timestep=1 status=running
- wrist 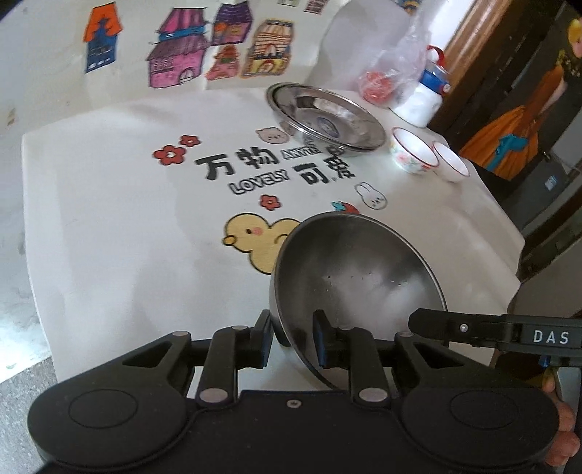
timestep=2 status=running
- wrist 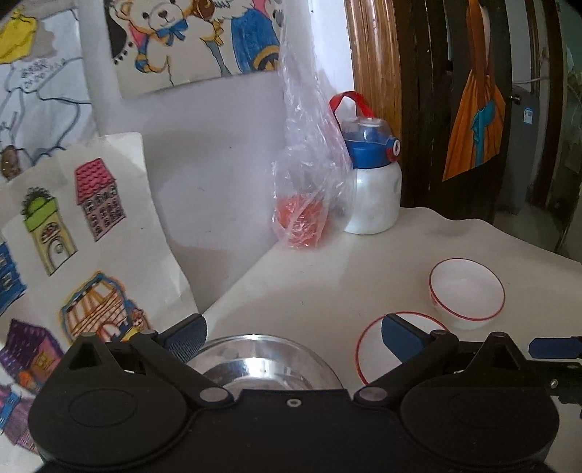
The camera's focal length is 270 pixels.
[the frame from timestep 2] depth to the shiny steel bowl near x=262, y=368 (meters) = 0.215
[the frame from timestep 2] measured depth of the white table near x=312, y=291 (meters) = 0.311
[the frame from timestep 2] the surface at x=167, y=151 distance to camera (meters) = 0.221
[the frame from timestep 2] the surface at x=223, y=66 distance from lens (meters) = 0.238
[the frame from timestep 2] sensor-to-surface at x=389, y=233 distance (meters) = 0.378
